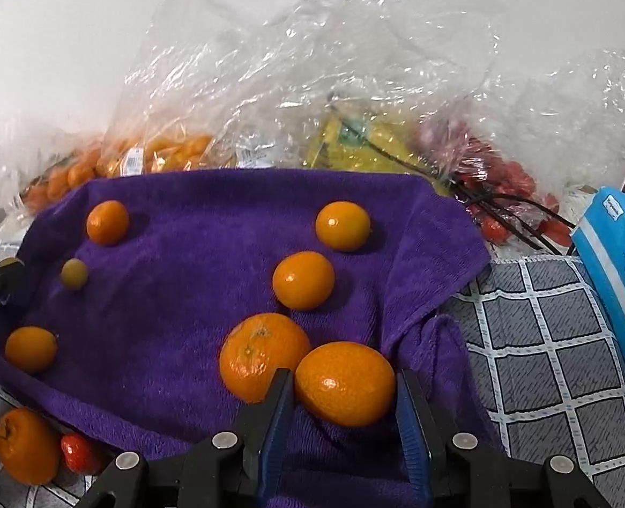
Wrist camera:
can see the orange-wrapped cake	No.
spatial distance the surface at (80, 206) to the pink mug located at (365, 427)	Not in view.
tangerine position in the image	(344, 382)
